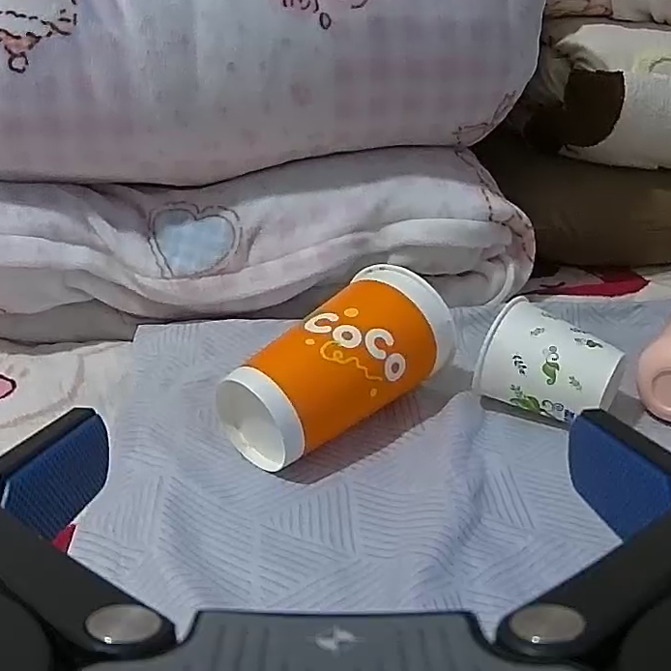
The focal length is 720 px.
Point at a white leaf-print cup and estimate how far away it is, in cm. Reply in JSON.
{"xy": [550, 366], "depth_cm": 41.2}
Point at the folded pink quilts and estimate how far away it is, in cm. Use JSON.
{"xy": [150, 133], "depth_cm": 49.8}
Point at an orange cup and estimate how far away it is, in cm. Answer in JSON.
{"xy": [340, 366], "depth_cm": 39.1}
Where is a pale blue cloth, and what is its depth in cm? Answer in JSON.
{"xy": [369, 519], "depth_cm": 35.1}
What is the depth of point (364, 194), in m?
0.542
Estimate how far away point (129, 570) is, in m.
0.311
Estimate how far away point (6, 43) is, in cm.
44.8
